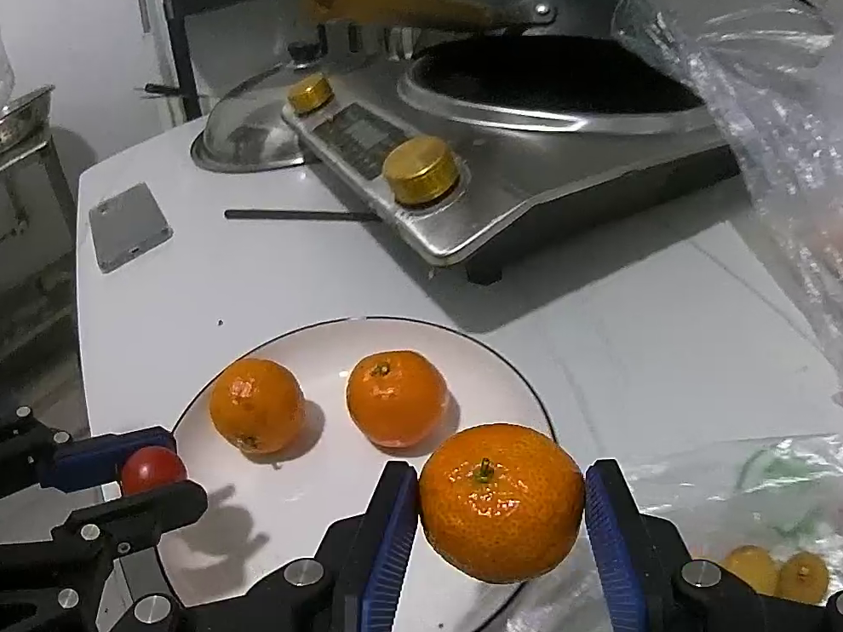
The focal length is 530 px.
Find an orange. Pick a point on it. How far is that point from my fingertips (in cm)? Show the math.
Where the fingertips would meet: pixel (504, 480), depth ≈ 12.9 cm
Orange: pixel (500, 491), depth ≈ 10.7 cm
Ahead = object depth − fingertip depth = 10.7 − 12.9 = -2.2 cm
Right of the fingertips ≈ -0.1 cm
Down from the fingertips ≈ -0.4 cm
Distance = √(ahead² + right² + down²) = √((-2.2)² + (-0.1)² + (-0.4)²) = 2.2 cm
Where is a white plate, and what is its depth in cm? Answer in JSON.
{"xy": [268, 514], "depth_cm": 20.7}
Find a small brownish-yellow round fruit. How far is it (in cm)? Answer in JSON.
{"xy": [751, 565], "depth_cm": 17.4}
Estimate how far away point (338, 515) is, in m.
0.210
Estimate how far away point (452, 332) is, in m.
0.255
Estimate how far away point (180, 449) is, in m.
0.206
